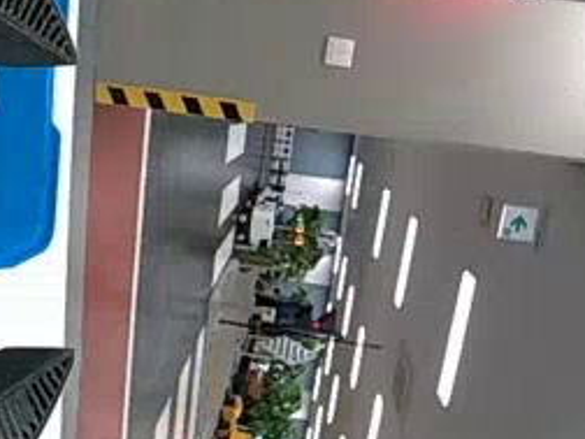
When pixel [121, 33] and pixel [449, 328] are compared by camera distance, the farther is pixel [449, 328].
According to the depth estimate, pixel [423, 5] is 228 centimeters from the camera.
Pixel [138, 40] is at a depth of 234 centimeters.
